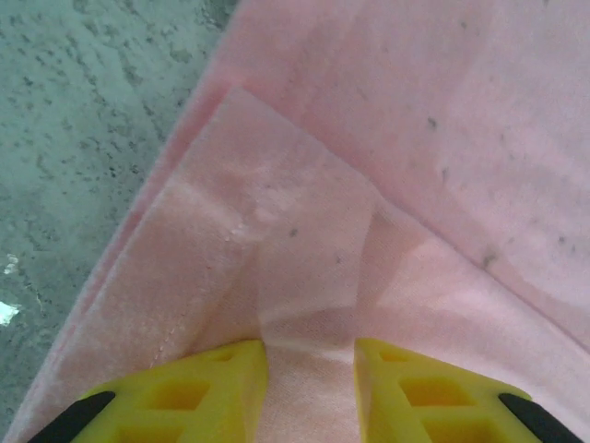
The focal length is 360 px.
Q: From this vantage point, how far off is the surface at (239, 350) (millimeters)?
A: 81 millimeters.
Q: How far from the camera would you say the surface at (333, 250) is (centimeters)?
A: 9 centimeters.
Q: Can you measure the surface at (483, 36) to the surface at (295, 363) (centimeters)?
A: 10 centimeters.
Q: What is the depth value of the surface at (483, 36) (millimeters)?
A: 97 millimeters.
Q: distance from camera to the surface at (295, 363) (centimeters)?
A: 10 centimeters.
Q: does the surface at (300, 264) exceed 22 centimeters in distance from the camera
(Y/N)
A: N.
